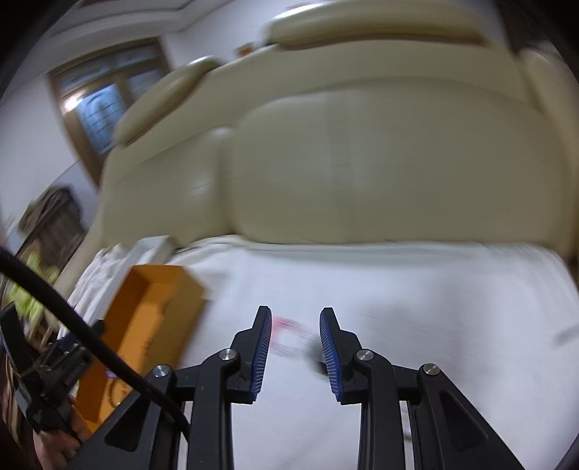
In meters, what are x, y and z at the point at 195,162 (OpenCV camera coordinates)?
(-0.222, -0.209, 0.437)

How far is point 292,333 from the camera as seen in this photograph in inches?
9.93

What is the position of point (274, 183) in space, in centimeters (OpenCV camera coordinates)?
(-3.1, -11.5, 34.3)

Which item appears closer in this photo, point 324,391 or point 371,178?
point 324,391

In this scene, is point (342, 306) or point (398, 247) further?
point (398, 247)

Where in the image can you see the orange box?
(152, 322)

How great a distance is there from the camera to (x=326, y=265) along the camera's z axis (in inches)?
12.42

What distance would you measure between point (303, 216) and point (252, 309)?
156mm

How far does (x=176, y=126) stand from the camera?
496 mm

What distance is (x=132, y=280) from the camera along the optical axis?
14.62 inches

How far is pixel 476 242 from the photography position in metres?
0.250

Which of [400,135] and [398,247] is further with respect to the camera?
[398,247]

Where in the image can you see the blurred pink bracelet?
(290, 334)

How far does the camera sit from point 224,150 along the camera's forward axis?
1.364ft

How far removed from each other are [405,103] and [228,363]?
1.162ft

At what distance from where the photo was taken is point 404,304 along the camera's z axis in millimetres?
234

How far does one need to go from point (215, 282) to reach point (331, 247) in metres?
0.199

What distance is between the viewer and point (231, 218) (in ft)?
1.436

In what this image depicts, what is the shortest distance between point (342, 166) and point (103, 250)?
3.094ft
